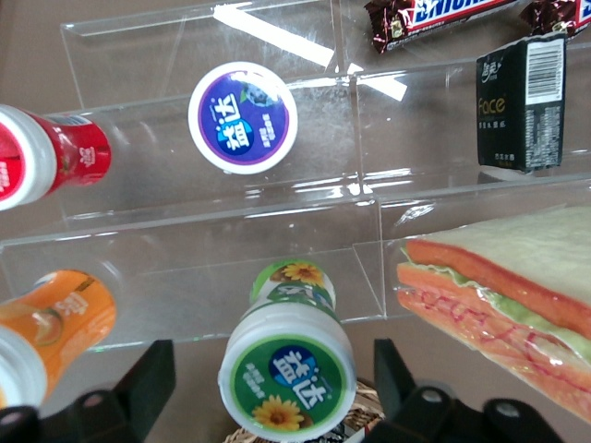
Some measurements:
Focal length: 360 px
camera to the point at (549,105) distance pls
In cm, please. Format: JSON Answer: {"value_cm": 20.2}
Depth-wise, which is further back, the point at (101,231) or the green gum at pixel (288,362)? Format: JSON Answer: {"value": "point at (101,231)"}
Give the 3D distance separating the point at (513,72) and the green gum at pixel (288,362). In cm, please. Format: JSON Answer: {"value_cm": 20.2}
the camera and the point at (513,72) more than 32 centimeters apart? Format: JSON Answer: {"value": false}
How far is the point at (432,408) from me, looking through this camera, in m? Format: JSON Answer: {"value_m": 0.091}
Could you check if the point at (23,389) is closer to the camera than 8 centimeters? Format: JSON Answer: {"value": false}
